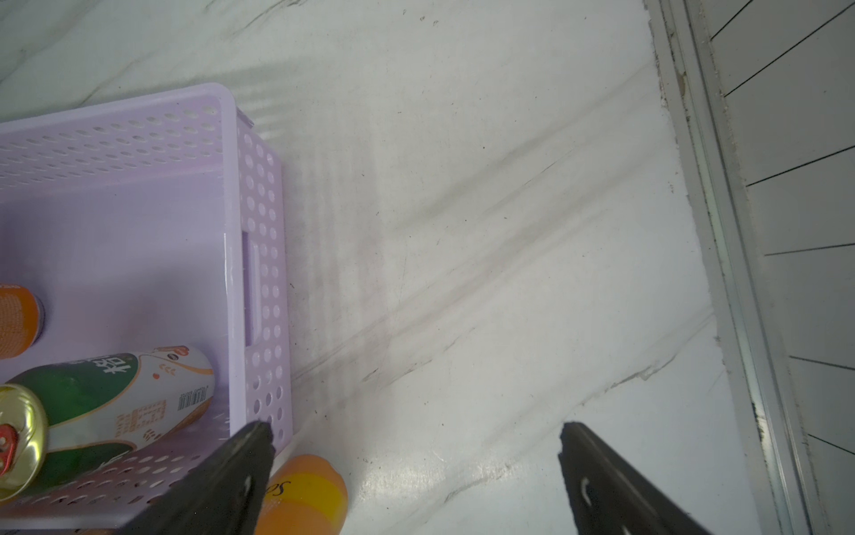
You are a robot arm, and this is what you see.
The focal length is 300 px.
Centering the claw on the orange can at column 304, row 506 means moving it 3 inches left and 5 inches down.
Measured left/right from the fingertips, the basket at column 144, row 231 sits 10 inches left.
